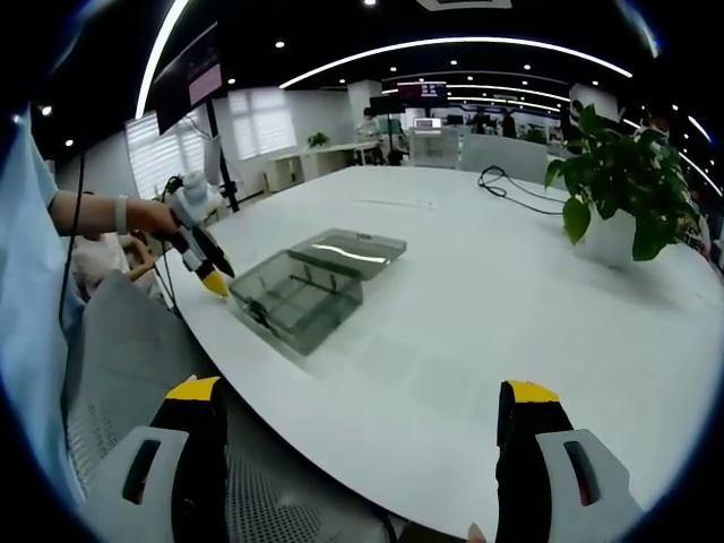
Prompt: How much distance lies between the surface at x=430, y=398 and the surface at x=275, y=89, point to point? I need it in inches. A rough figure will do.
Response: 247 in

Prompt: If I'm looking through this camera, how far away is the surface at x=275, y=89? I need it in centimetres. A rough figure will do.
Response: 404 cm

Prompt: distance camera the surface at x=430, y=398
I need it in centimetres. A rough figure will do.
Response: 19 cm

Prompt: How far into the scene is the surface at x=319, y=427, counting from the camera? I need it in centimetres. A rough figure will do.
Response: 18 cm

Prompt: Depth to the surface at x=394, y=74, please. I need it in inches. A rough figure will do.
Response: 165 in

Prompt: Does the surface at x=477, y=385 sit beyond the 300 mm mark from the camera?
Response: no

